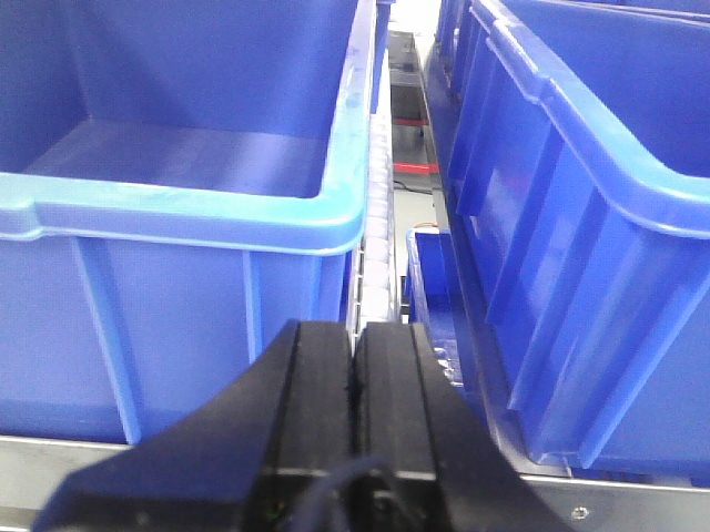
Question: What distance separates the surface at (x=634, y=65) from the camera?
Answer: 0.482 metres

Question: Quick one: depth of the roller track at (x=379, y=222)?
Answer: 0.527 metres

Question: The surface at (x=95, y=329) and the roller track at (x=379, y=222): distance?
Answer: 0.329 metres

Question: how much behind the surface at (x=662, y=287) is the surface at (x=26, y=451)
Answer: 0.093 metres

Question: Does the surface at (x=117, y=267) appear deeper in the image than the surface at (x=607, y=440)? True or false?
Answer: false

